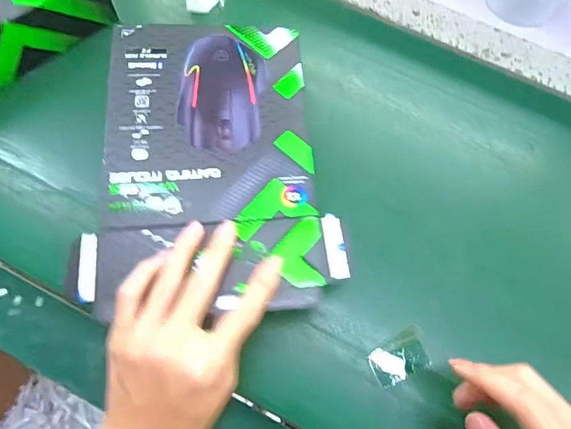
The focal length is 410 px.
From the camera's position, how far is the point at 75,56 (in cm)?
43.1

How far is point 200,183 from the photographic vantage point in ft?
1.045

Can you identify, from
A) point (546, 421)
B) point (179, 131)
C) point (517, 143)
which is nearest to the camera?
point (546, 421)

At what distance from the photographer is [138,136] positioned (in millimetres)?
330

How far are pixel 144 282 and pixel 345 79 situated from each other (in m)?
0.275

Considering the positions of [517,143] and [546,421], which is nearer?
[546,421]

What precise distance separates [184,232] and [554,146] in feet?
1.182

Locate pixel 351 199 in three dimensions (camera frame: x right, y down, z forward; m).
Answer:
(0.065, -0.015, 0.400)

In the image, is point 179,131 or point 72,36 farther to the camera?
point 72,36

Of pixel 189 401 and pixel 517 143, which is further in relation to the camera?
pixel 517 143

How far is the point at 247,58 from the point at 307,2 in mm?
153

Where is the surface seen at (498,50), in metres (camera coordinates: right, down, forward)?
(0.233, -0.180, 0.434)

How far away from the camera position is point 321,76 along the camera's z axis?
0.420 meters

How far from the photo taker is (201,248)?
29.8 cm

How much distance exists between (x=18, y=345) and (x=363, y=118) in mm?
354

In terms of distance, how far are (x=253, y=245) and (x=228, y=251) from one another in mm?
20

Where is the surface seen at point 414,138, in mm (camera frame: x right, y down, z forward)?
(129, -77, 403)

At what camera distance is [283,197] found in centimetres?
31.5

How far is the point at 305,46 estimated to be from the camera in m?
0.426

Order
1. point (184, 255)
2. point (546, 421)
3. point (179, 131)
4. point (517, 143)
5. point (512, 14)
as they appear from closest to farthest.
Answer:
point (546, 421) < point (184, 255) < point (179, 131) < point (517, 143) < point (512, 14)

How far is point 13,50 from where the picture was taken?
1.295ft

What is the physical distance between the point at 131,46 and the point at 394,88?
0.247 meters

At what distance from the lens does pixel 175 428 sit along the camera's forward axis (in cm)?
26.3
